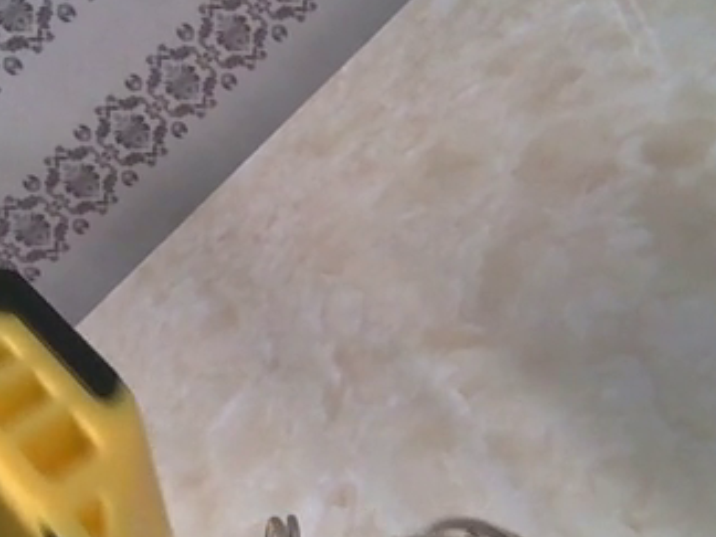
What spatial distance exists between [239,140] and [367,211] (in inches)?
9.19

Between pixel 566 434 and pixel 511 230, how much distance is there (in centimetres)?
13.7

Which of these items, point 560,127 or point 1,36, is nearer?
point 560,127

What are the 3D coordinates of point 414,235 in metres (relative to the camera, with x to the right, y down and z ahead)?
(0.033, -0.019, 0.525)

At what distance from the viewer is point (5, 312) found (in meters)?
0.150

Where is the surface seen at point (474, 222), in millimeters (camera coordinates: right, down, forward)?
(65, -26, 499)

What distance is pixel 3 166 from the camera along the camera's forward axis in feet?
2.273

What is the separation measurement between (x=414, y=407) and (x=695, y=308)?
0.137 metres

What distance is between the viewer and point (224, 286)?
61.6 cm

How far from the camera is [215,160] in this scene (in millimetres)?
761

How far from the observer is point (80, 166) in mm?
720

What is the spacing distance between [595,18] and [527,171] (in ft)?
0.418

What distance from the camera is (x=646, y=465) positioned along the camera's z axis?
34.2cm

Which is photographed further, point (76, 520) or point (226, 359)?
point (226, 359)

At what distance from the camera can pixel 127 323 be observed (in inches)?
26.19

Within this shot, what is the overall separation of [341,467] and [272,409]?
0.076m

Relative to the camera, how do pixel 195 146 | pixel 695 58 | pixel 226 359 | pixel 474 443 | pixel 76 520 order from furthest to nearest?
pixel 195 146 → pixel 226 359 → pixel 695 58 → pixel 474 443 → pixel 76 520

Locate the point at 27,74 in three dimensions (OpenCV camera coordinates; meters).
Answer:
(-0.262, -0.154, 0.677)

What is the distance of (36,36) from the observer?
0.670m

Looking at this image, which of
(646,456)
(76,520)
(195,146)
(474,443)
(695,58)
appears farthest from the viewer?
(195,146)

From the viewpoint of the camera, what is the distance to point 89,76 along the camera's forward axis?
2.290ft

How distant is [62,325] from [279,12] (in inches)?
25.09
